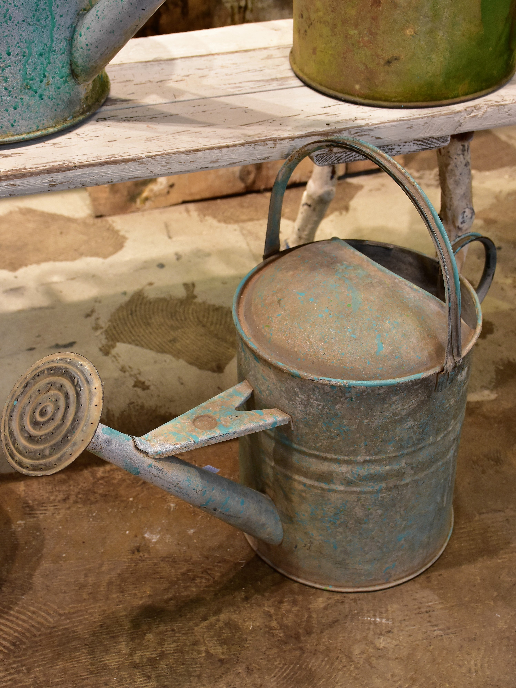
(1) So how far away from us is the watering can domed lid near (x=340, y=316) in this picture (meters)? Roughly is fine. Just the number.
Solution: 0.91
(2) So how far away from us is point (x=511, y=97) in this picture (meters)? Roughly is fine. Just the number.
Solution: 1.02
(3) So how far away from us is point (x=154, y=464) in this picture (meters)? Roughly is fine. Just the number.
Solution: 0.88
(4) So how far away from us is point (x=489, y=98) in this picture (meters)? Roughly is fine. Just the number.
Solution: 1.02
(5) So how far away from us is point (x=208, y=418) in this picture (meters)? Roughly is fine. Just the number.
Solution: 0.91
